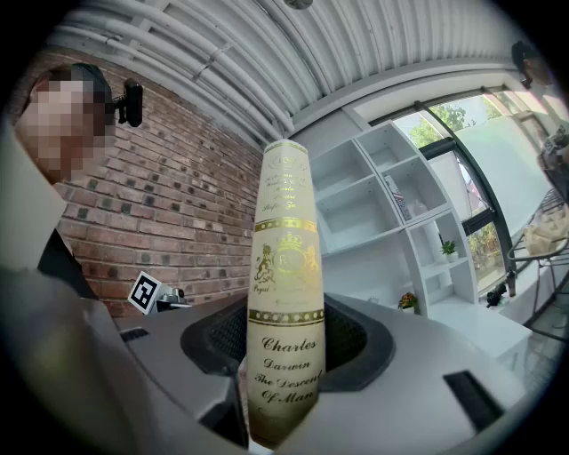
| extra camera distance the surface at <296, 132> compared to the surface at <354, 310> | 146.4 centimeters |
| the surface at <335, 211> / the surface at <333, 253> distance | 37.6 centimeters |
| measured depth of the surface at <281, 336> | 6.4 centimeters |
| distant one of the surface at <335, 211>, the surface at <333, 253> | The surface at <335, 211> |
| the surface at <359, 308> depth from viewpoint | 6.8 centimeters |
